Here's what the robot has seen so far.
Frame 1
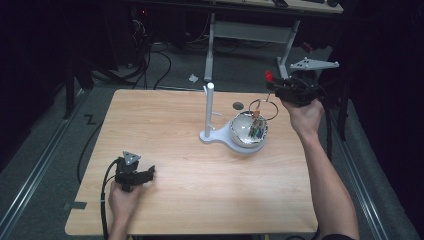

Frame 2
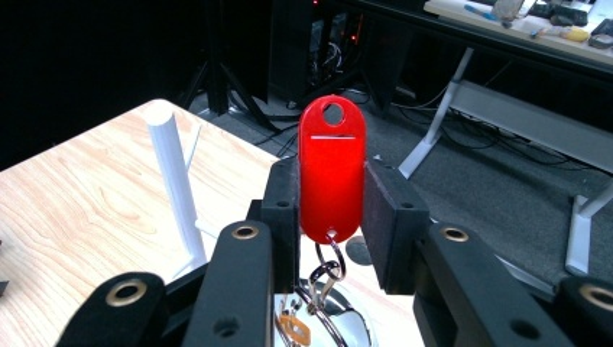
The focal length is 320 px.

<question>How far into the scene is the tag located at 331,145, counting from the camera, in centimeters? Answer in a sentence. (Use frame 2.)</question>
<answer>The tag located at 331,145 has a depth from the camera of 10.6 centimeters.</answer>
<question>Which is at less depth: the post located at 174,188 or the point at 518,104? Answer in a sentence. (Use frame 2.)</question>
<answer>The nearer to the camera, of the post located at 174,188 and the point at 518,104, is the post located at 174,188.</answer>
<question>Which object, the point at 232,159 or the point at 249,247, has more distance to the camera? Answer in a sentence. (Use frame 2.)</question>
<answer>Out of the point at 232,159 and the point at 249,247, the one further from the camera is the point at 232,159.</answer>
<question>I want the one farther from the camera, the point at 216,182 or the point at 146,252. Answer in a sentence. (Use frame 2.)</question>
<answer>In terms of distance to the camera, between the point at 216,182 and the point at 146,252 the larger belongs to the point at 216,182.</answer>
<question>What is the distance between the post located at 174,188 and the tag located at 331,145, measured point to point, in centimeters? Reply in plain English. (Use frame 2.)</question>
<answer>Straight-line distance, the post located at 174,188 to the tag located at 331,145: 20.3 centimeters.</answer>
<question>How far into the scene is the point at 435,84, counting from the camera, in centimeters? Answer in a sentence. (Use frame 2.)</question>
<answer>The point at 435,84 is at a depth of 187.7 centimeters.</answer>
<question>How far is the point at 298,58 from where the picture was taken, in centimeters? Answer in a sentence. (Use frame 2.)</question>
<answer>The camera is separated from the point at 298,58 by 157.6 centimeters.</answer>
